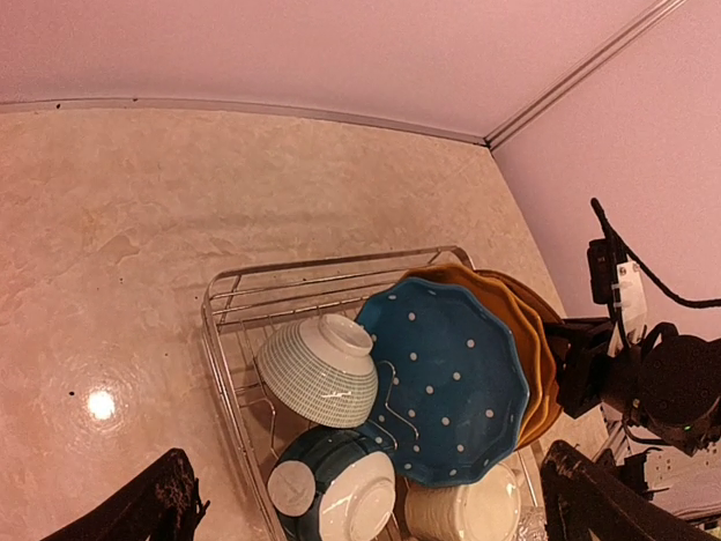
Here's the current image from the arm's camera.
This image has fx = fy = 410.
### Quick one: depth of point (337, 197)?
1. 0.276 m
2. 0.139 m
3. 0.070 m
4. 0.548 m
4

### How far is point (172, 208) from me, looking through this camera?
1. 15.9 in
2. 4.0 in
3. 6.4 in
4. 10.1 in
1

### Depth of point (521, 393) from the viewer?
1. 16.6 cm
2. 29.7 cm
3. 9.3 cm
2

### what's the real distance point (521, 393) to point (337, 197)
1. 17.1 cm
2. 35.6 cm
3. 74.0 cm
2

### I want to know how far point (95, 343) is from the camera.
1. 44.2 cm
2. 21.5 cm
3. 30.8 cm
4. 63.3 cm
3

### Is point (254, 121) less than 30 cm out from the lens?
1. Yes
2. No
2

